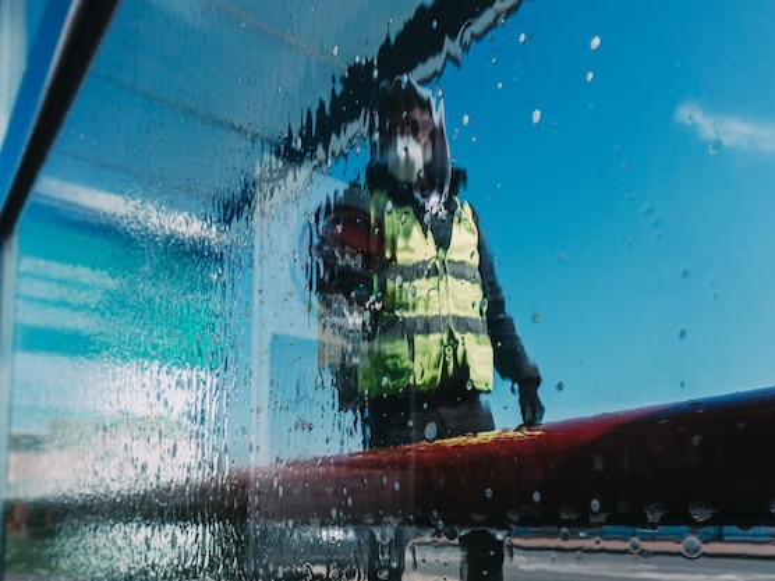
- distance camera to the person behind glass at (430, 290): 324.6 cm
